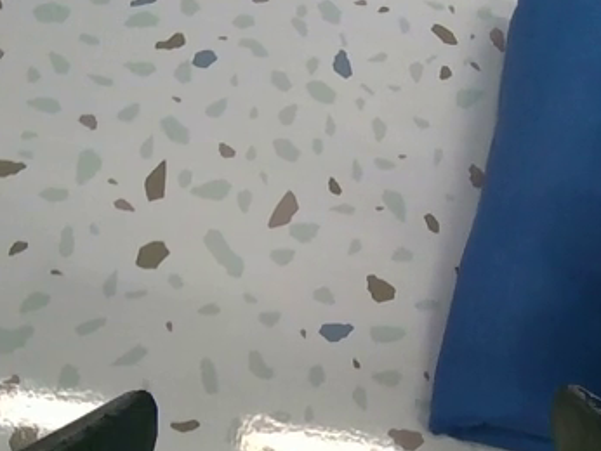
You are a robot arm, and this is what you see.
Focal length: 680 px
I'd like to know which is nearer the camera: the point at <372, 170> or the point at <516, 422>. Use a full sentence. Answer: When the point at <372, 170> and the point at <516, 422> are compared by distance to the camera, the closer is the point at <516, 422>.
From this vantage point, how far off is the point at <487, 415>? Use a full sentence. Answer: The z-distance from the camera to the point at <487, 415> is 343 mm.
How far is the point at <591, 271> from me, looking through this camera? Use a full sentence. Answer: Measured from the camera, the point at <591, 271> is 358 mm away.
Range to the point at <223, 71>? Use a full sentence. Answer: Relative to the camera, the point at <223, 71> sits at a depth of 443 mm.
